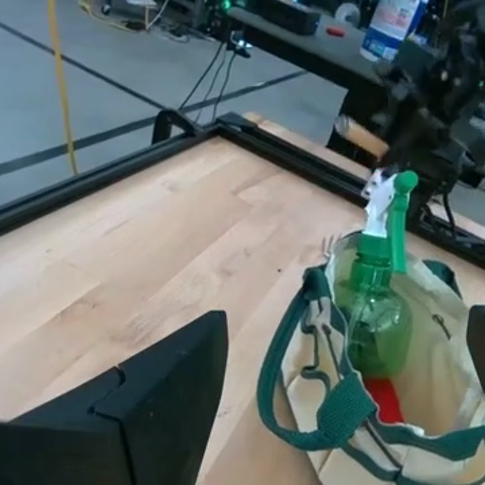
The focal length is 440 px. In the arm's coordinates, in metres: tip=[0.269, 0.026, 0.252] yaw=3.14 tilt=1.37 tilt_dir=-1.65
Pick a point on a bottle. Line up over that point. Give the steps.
Bottle: at (380, 270)
Spot straight below the gripper: below the picture
Error right in the picture ≈ 0.096 m
Error up in the picture ≈ 0.209 m
Picture right, in the arm's axes = (cos(yaw), sin(yaw)) = (cos(3.14), sin(3.14)) = (-1.000, 0.002)
Picture up, in the arm's axes = (-sin(yaw), cos(yaw)) = (-0.002, -1.000)
Move = error right × picture right + error up × picture up = 0.096 × (-1.000, 0.002) + 0.209 × (-0.002, -1.000) = (-0.096, -0.209) m
Target = tip + move = (0.269, 0.026) + (-0.096, -0.209) = (0.173, -0.183) m
Distance to move = √((-0.096)² + (-0.209)²) = 0.230 m
Lined up before the move (within 0.02 m)? 0.230 ≥ 0.02, so no
